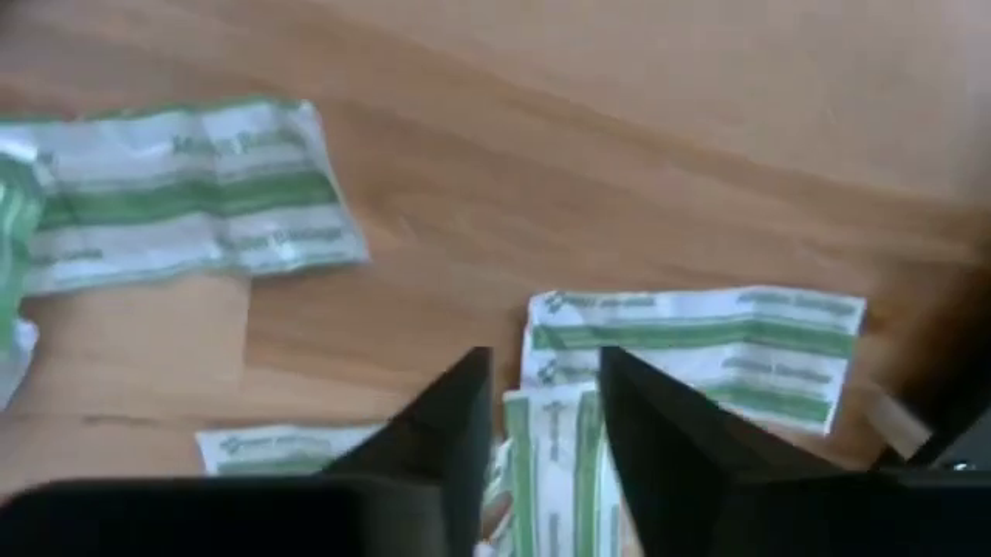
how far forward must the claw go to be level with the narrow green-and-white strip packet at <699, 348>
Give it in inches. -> 1.0 in
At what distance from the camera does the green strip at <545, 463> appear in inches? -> 5.9 in
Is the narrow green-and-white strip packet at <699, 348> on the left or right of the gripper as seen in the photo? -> right
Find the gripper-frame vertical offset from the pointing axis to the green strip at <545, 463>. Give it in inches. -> 1.9 in down
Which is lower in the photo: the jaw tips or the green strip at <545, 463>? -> the green strip at <545, 463>
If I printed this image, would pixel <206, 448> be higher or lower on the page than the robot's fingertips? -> lower
